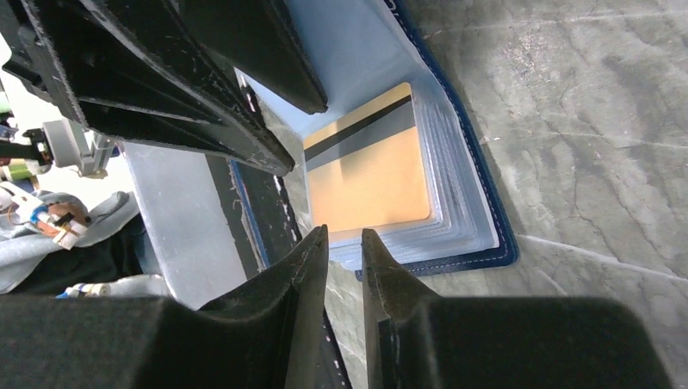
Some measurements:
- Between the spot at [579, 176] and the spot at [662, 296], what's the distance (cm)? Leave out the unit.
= 4.4
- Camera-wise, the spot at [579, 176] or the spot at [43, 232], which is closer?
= spot at [579, 176]
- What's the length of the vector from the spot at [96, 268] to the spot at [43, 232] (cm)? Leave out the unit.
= 14.8
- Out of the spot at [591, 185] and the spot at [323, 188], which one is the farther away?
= spot at [323, 188]
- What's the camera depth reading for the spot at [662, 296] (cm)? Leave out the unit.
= 11.3
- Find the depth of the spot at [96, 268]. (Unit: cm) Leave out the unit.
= 98.8
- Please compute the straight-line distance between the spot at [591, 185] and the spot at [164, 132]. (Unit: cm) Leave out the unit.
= 16.2
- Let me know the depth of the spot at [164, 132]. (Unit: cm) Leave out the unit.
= 15.6
